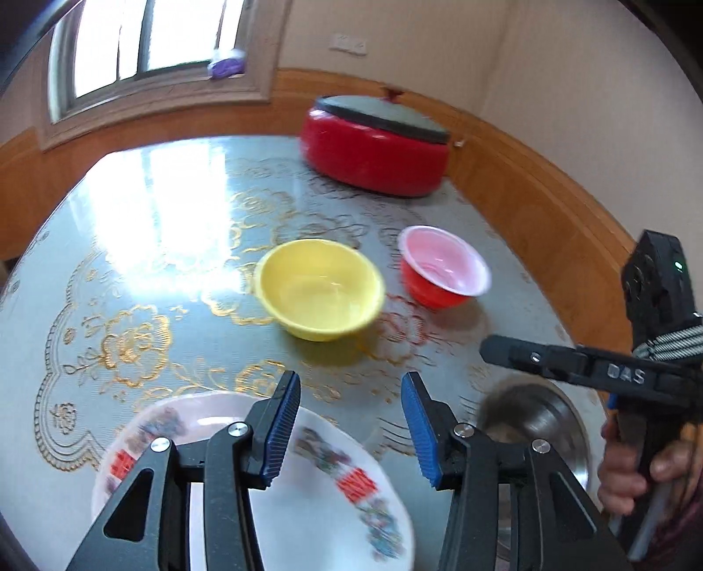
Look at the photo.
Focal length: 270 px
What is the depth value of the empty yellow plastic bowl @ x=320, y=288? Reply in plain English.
29.2 cm, roughly.
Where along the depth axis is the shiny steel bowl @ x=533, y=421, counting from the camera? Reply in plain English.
19.5 cm, roughly.
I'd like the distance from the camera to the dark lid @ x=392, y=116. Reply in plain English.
40.2 cm or so.
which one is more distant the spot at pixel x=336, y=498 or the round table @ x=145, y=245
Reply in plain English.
The more distant is the round table @ x=145, y=245.
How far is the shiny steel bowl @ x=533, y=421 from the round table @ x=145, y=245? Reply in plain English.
Straight line: 50.1 cm.
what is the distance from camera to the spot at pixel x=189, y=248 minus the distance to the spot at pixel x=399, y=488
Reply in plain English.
11.3 cm.
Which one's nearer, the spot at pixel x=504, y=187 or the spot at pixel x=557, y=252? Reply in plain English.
The spot at pixel x=557, y=252 is nearer.
